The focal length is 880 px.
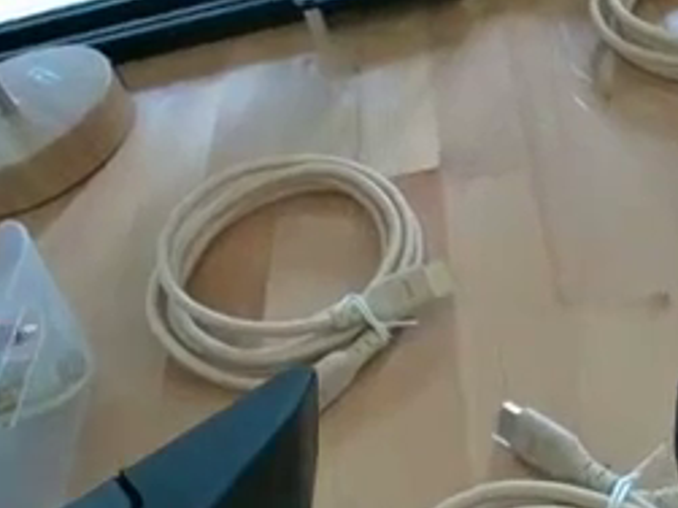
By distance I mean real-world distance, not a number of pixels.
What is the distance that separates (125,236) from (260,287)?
0.105 meters

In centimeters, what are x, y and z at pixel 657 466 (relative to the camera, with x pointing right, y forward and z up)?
(11.9, 31.7, -7.9)

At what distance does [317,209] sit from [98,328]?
0.424ft

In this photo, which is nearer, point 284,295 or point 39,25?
point 284,295

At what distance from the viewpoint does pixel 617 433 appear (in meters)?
0.332

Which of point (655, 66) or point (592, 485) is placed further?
point (655, 66)

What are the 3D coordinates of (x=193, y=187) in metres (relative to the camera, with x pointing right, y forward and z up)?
(-0.085, 0.525, 0.039)

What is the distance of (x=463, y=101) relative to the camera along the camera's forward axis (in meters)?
0.510

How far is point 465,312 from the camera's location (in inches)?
15.64

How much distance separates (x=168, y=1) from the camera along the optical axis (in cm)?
67.3

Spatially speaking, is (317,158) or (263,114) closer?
(317,158)

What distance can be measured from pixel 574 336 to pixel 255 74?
0.316 m

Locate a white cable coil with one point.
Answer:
(555, 447)

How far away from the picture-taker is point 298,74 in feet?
1.905

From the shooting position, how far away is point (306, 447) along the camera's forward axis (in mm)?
99

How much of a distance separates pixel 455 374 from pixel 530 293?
0.054m

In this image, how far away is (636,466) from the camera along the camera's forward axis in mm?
320

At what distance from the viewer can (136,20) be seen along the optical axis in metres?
0.655
